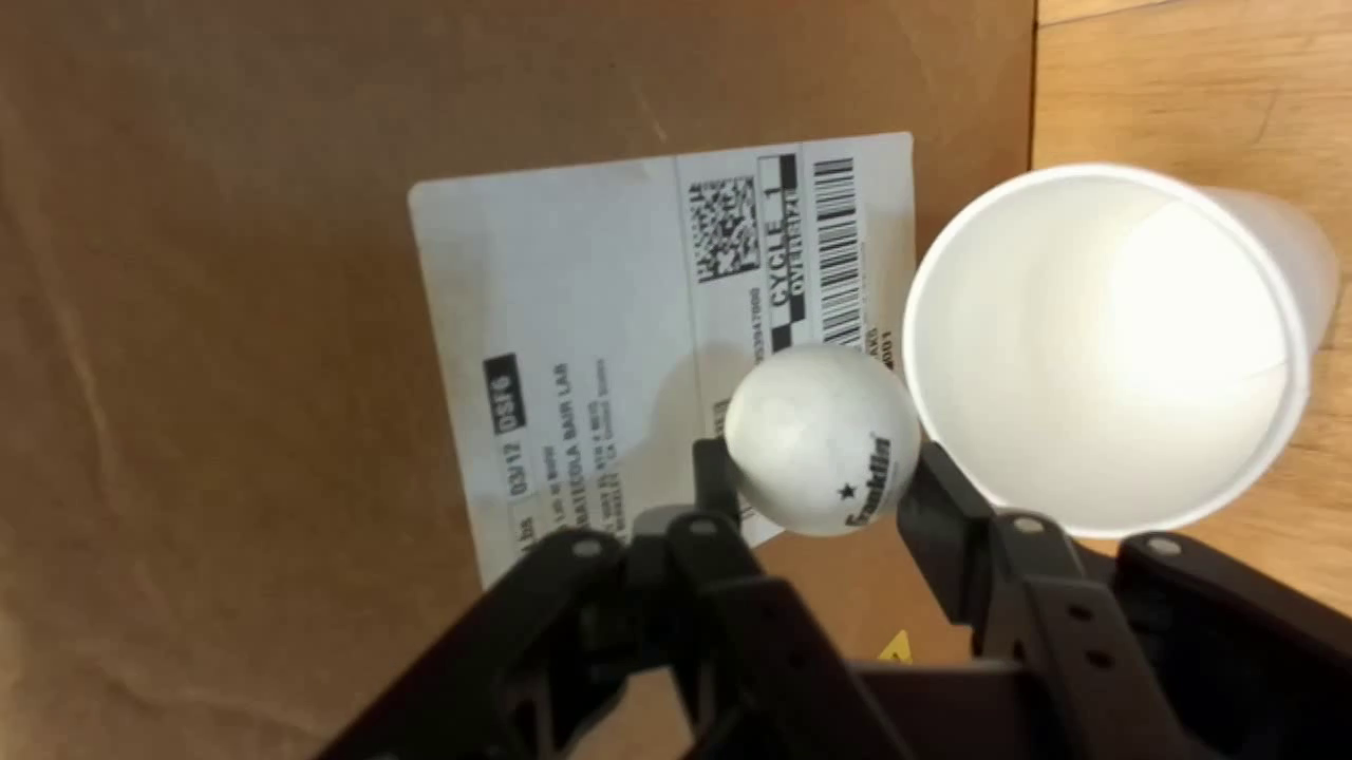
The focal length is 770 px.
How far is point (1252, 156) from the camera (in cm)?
23.5
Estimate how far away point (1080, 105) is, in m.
0.268
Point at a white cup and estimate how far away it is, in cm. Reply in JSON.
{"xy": [1124, 291], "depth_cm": 24.5}
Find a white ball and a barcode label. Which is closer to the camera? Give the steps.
White ball: pixel (824, 423), depth ≈ 15.5 cm
Barcode label: pixel (832, 172), depth ≈ 20.6 cm
Compare the depths: 15.5 < 20.6
Closer: white ball
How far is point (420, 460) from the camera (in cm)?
14.4
